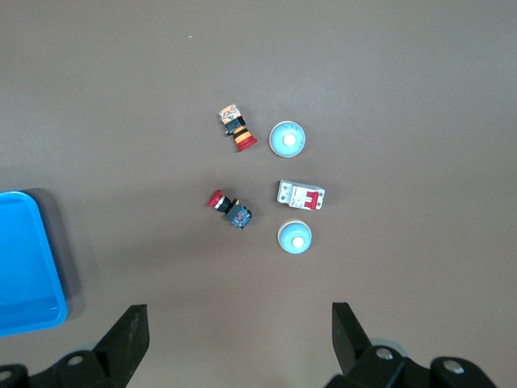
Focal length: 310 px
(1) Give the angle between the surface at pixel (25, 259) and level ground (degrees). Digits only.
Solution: 1
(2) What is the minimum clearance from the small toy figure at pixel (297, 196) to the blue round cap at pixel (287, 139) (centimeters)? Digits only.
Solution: 3.9
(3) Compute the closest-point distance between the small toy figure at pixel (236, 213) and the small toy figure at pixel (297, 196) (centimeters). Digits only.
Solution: 5.5
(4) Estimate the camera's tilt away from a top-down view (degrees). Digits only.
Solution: 10
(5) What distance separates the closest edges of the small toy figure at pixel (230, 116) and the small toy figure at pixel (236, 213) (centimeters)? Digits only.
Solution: 7.7
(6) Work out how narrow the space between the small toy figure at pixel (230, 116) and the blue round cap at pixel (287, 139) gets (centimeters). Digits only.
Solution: 2.2
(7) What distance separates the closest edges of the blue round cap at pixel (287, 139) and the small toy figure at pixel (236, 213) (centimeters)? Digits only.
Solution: 10.7
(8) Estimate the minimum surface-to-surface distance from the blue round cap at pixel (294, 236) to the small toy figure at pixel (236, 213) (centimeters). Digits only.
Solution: 5.9
